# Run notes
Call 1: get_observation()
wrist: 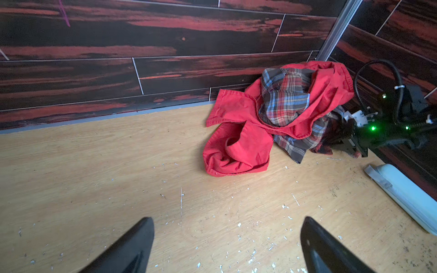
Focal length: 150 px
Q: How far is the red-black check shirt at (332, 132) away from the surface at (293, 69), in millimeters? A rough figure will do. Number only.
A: 213
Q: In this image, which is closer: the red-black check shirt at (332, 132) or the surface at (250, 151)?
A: surface at (250, 151)
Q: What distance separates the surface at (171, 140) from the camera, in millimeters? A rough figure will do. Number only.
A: 438
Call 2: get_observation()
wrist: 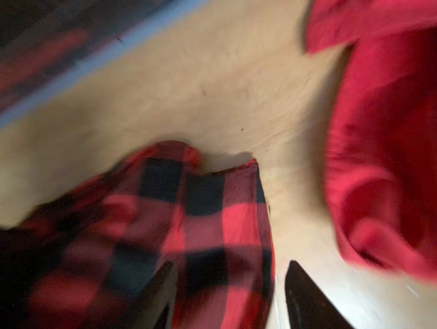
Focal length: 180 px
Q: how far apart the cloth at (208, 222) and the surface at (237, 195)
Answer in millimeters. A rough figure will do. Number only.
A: 34
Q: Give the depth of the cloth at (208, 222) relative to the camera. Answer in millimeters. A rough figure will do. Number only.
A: 161
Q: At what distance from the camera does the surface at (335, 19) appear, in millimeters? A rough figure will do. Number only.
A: 159
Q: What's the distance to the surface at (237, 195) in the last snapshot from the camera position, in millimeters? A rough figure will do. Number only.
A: 168
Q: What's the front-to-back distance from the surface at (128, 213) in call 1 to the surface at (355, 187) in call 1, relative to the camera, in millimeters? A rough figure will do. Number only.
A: 132
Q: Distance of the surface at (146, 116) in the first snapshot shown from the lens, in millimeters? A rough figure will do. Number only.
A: 480
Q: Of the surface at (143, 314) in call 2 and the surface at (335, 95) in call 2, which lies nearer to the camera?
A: surface at (143, 314) in call 2
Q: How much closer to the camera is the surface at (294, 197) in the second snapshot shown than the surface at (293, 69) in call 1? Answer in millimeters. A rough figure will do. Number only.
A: 292
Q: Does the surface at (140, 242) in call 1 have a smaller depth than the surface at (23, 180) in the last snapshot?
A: yes
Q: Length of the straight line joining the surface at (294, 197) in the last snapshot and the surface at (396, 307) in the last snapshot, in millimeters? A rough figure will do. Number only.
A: 121
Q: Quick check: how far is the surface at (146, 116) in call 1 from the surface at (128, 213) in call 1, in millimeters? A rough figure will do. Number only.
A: 272
